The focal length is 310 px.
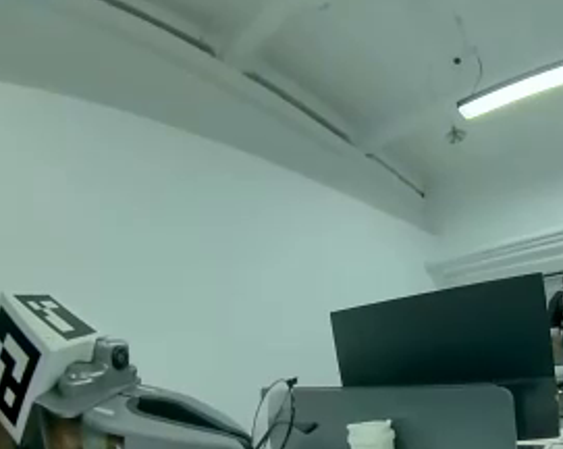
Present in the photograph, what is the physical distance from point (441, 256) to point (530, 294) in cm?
343.4

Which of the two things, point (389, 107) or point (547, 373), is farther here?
point (389, 107)

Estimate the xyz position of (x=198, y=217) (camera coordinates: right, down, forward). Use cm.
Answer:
(-52.9, -5.5, 223.4)

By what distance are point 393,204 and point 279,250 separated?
169.6cm

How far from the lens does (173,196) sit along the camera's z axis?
2194mm

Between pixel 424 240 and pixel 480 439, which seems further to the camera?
pixel 424 240

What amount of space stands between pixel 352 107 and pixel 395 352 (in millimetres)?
3045

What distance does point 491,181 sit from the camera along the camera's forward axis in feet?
10.636

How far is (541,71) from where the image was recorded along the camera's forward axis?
170.3 centimetres

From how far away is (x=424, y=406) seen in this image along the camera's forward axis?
0.456m

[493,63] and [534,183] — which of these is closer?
[493,63]

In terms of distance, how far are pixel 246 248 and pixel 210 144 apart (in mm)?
799

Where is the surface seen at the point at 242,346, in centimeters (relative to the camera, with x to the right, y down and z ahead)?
(-28.4, 73.6, 200.9)

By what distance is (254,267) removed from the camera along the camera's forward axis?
2304 mm

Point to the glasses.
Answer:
[275,420]

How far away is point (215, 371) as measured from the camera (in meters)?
1.861

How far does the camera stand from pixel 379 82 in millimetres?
2960

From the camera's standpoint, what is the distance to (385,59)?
2.715 metres
